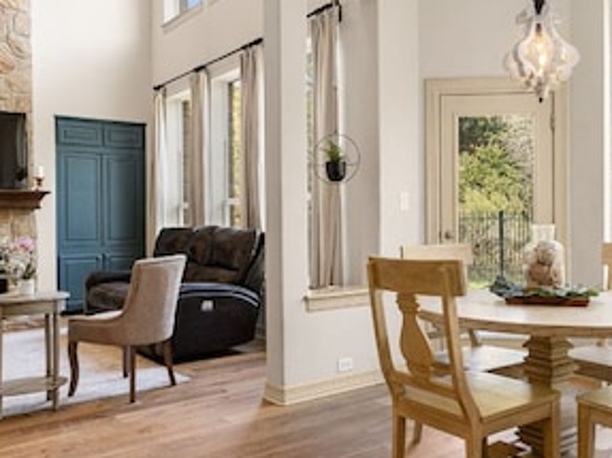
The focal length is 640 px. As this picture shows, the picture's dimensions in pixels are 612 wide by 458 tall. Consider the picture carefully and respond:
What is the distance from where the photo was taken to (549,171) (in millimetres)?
4398

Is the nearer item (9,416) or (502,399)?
(502,399)

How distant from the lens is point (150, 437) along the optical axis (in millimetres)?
3421

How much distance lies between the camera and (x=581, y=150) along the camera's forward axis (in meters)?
4.28

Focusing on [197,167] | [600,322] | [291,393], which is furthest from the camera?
[197,167]

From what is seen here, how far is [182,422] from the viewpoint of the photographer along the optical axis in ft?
11.9

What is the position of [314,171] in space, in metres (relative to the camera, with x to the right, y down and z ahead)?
(0.08, -0.44, 4.87)

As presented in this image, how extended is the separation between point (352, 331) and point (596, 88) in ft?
7.66

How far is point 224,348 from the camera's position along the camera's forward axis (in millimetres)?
5375

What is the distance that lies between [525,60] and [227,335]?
3.36 m

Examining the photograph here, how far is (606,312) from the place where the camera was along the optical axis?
2.36 metres

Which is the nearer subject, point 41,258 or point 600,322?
point 600,322

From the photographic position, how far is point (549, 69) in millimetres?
2797

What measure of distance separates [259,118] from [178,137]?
106 inches

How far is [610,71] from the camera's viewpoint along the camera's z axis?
4.18 m

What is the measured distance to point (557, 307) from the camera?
8.12ft

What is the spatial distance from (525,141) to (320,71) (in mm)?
1630

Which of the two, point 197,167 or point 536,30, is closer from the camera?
point 536,30

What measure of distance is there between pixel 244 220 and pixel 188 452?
3.30 meters

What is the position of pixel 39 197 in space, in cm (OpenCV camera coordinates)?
(-293, -36, 746)

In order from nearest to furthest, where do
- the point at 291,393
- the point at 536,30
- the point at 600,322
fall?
the point at 600,322, the point at 536,30, the point at 291,393

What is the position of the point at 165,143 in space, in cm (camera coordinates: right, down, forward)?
(-176, -109, 839)

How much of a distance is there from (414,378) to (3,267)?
2850mm
